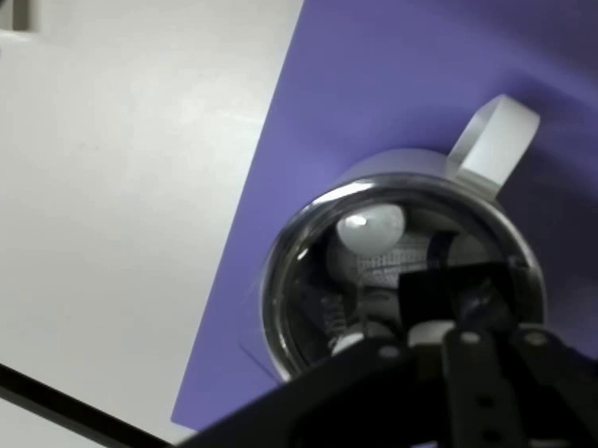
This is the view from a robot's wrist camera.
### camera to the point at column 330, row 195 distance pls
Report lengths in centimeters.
The point at column 330, row 195 sits about 17.5 cm away.

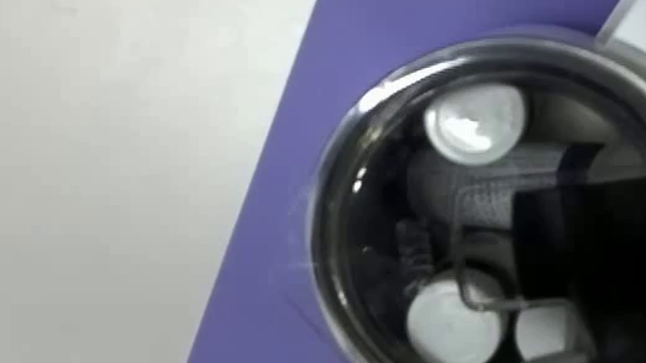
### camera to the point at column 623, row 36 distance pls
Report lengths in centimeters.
The point at column 623, row 36 sits about 18.5 cm away.

